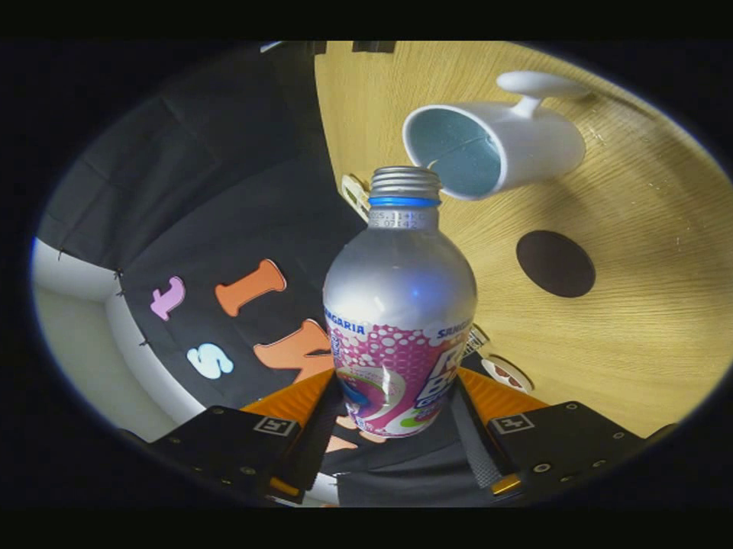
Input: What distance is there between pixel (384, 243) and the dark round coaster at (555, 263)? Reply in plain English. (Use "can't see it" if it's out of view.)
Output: Best guess: 7 in.
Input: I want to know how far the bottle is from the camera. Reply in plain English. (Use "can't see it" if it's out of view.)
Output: Close to 3 in.
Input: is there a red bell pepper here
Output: No.
